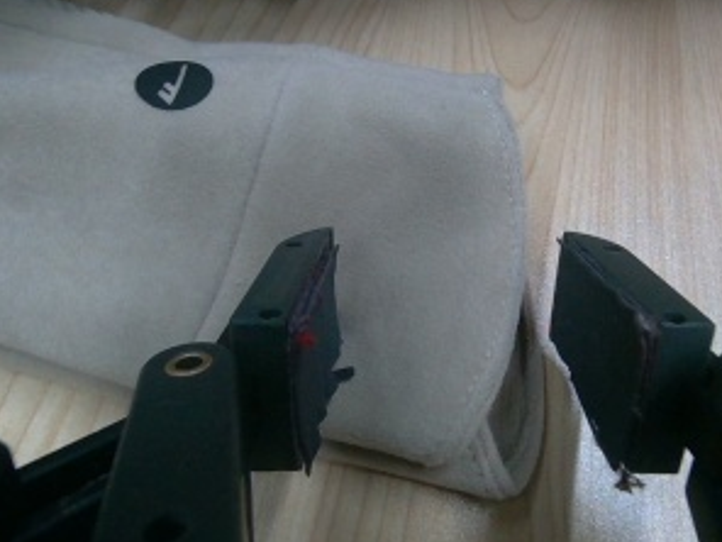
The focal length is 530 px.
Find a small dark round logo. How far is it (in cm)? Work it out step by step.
Position in the image: (176, 81)
Edge pixels: (135, 85), (210, 85)
Apparent size = 210 - 135 = 75 px
Physical size ~ 1.8 cm
Distance = focal length * physical size / apparent size = 530 * 1.8 / 75 = 12.7 cm
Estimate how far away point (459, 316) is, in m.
0.097
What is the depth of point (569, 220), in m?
0.128
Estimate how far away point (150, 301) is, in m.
0.103
